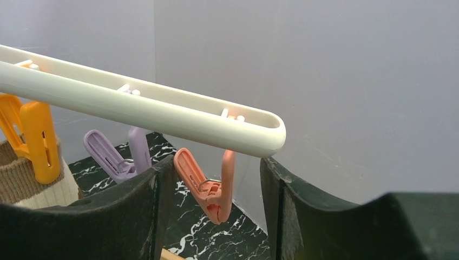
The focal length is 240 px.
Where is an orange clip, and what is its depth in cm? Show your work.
Location: (29, 116)
Opposite edges: (9, 142), (54, 133)
Apparent size = √((54 - 9)² + (142 - 133)²) = 46 px
Real size ≈ 2.6 cm
Depth = focal length × real size / apparent size = 240 × 2.6 / 46 = 13.6 cm
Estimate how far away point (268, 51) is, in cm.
43.6
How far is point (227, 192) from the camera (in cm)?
12.5
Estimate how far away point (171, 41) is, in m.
0.628
